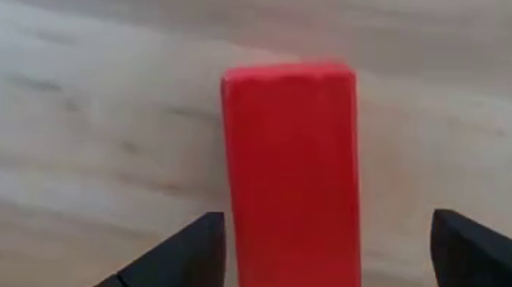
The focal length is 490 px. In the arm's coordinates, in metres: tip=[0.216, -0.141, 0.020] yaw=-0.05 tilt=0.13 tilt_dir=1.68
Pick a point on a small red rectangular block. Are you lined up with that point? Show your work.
Small red rectangular block: at (291, 188)
Going straight down, the gripper lands at: (331, 212)
Gap right in the image ≈ -0.009 m
Gap up in the image ≈ 0.007 m
Image right, in the arm's axes = (cos(yaw), sin(yaw)) = (cos(-0.05), sin(-0.05)) = (0.999, -0.050)
Image up, in the arm's axes = (-sin(yaw), cos(yaw)) = (0.050, 0.999)
Move = gap right * image right + gap up * image up = -0.009 * (0.999, -0.050) + 0.007 * (0.050, 0.999) = (-0.009, 0.007) m
New position = tip + move = (0.216, -0.141) + (-0.009, 0.007) = (0.207, -0.134) m
Length of the move = sqrt((-0.009)^2 + 0.007^2) = 0.011 m
Lined up (within 0.02 m)? 0.011 < 0.02, so yes
